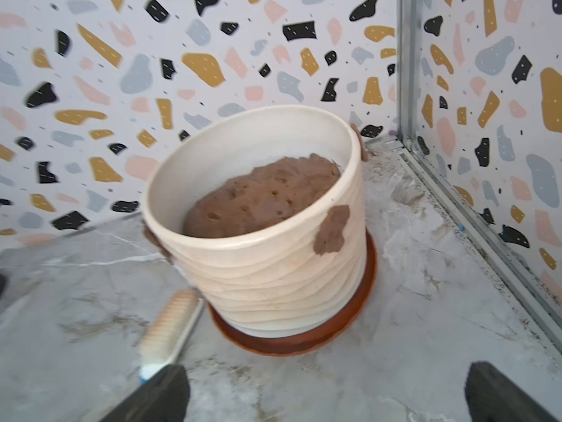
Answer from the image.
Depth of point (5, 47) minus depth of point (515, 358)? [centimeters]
20.2 cm
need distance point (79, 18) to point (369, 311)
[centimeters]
51.7 cm
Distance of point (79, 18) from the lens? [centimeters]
44.1 cm
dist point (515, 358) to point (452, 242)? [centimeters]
14.0 cm
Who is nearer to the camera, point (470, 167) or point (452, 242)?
point (452, 242)
